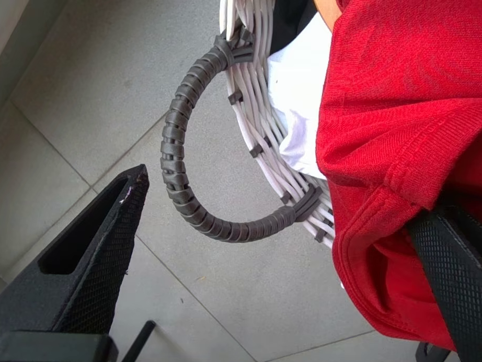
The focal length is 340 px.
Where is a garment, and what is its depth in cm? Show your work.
Pixel: (298, 64)
Endpoints: (293, 168), (300, 33)
Span in the image = √((300 - 293)² + (168 - 33)²) = 135 px
True span ≈ 8.8 cm
Depth = focal length × true span / span in the image = 340 × 8.8 / 135 = 22.2 cm
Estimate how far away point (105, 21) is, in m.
0.55
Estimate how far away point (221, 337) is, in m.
0.84
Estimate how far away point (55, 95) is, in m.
0.64
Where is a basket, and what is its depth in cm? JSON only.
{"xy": [238, 54], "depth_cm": 20.2}
